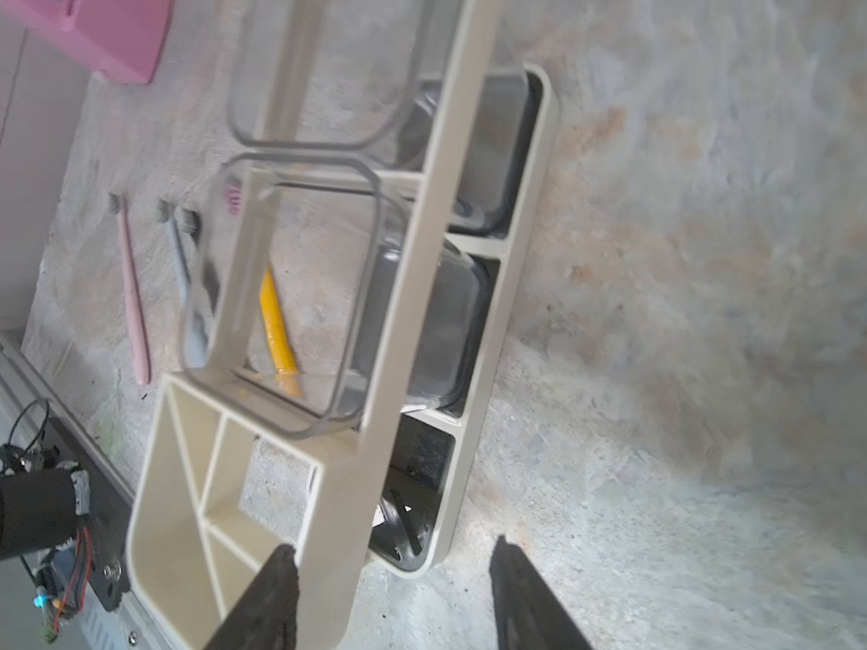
The axial distance from the jaws to the pink toothbrush is 28.0 centimeters.
The left/right displacement of the pink toothbrush relative to the tool tip is 23.8 centimeters left.
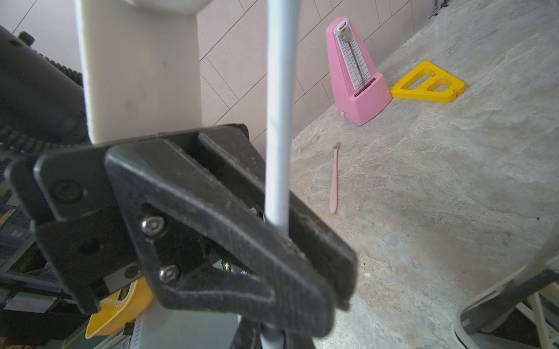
The axial distance from the jaws to the toothbrush handle is 37.4 centimeters.
The left/right displacement of the toothbrush handle relative to the tool tip is 15.0 centimeters right.
